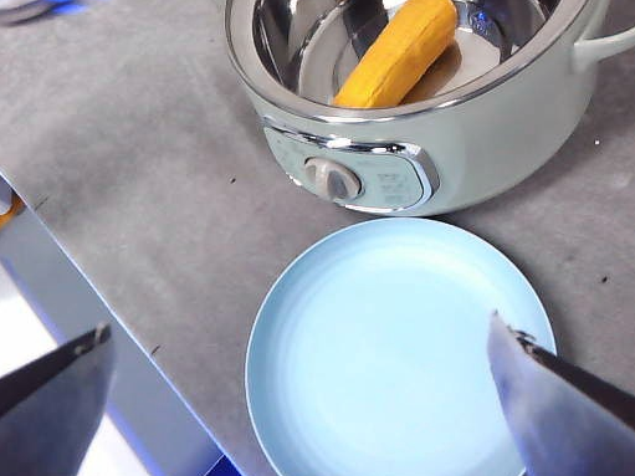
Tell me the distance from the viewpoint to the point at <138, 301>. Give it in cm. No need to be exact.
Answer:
47 cm
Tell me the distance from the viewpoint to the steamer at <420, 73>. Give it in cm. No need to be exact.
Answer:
40 cm
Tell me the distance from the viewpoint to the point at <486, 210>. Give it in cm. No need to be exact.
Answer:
41 cm
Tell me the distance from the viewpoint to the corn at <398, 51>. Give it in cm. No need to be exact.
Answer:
38 cm
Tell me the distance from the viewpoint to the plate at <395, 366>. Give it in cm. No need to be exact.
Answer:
38 cm
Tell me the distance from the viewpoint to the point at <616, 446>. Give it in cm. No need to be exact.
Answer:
9 cm
